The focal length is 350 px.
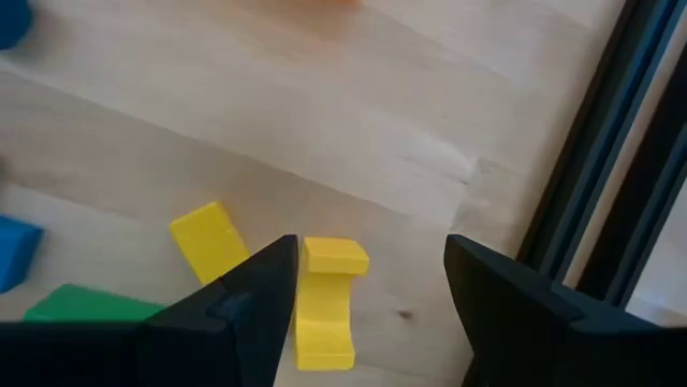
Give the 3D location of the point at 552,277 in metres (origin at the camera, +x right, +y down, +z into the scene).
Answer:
(0.122, 0.050, 0.202)

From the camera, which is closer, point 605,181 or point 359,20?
point 359,20

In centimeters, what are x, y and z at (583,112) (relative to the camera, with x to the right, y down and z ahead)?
(14.4, -4.7, 20.6)

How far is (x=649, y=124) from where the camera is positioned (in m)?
0.21

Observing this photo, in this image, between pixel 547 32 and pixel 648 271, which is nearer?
pixel 547 32

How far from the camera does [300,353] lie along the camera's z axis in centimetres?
16.9

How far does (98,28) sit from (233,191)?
0.310 feet

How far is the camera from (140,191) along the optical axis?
170 millimetres

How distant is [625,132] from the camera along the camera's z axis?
0.663 ft

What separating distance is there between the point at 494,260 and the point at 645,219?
192 mm

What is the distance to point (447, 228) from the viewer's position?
0.671ft

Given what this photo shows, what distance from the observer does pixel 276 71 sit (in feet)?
0.57

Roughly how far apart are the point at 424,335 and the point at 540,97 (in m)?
0.16

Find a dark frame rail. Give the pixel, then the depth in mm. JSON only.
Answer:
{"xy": [601, 184], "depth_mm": 206}

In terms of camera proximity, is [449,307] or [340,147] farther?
[449,307]

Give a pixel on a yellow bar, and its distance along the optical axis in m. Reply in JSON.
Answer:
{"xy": [209, 242], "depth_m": 0.166}

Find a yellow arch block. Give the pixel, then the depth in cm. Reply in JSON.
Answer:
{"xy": [325, 301], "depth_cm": 18.2}

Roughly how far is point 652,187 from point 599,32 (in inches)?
3.85

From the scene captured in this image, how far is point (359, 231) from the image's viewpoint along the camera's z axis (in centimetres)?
19.5

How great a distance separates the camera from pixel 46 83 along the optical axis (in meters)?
0.16
